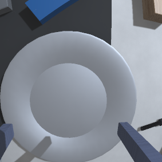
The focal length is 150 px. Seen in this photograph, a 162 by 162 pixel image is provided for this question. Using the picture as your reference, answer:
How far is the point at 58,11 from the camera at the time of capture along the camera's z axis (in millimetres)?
200

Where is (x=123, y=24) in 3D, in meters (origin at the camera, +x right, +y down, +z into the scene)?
(0.068, -0.090, 0.216)

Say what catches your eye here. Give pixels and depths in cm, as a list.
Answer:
- plate (67,97): 21.8 cm
- bolt (153,124): 23.1 cm

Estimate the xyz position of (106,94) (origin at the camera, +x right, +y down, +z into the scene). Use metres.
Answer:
(0.039, 0.021, 0.222)

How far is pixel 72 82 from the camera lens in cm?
21.6

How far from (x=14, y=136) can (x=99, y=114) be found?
0.141 m

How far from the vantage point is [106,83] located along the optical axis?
0.715ft

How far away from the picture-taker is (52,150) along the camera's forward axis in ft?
0.714

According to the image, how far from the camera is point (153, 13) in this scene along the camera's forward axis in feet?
0.606

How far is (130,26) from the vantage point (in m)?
0.217

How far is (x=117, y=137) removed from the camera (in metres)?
0.219

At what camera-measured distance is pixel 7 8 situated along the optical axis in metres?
0.185
